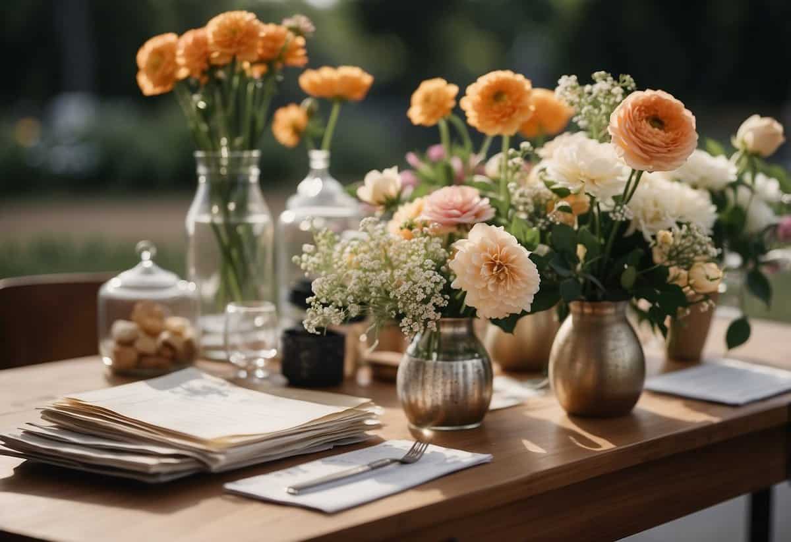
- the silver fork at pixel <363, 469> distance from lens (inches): 53.0
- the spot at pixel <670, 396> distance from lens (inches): 64.3
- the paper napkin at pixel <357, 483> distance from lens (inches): 52.2
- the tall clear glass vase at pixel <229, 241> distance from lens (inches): 70.3
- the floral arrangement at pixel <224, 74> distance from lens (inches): 69.7
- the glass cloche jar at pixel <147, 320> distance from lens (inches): 67.2
